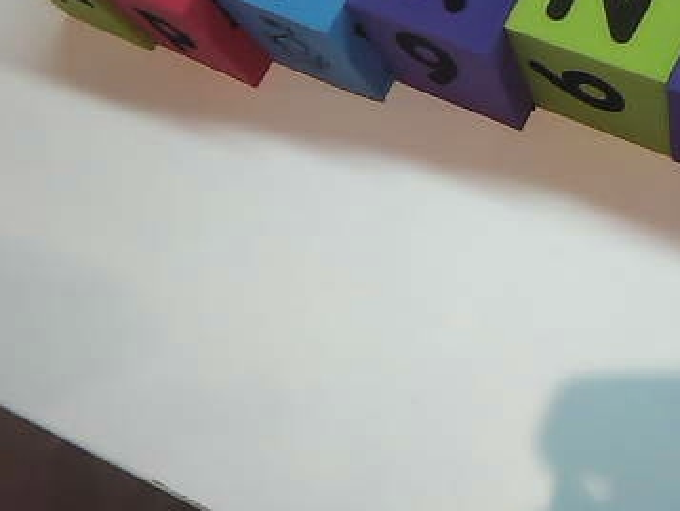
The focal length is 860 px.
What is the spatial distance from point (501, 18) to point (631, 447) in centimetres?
12.8

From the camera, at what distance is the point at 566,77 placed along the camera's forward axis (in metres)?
0.25

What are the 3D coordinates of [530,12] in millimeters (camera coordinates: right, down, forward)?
(53, -68, 236)

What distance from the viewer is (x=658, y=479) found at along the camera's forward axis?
236 mm

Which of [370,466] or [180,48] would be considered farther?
[180,48]

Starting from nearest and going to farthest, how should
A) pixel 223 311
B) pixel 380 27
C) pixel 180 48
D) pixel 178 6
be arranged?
pixel 380 27 < pixel 178 6 < pixel 223 311 < pixel 180 48

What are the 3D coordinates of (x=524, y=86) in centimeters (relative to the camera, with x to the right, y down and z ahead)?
(5.8, -5.3, 26.7)

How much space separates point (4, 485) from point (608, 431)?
1.17m

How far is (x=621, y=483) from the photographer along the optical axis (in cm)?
23.9

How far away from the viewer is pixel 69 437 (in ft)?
1.03

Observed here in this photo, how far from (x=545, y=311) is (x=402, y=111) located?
0.291 feet

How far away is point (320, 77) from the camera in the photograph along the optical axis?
0.31m

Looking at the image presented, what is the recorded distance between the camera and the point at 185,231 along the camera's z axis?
32.2 centimetres

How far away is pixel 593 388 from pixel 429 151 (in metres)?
0.10

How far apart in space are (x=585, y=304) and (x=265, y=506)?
0.12m

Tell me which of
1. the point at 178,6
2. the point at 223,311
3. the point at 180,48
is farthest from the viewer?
the point at 180,48

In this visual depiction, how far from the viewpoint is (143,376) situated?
12.23 inches

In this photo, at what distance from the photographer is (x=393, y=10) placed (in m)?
0.25

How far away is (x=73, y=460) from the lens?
122.1cm

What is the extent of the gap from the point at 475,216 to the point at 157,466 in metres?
0.13

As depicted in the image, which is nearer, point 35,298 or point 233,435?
point 233,435

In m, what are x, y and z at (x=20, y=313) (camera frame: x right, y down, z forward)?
(-0.117, 0.021, 0.339)
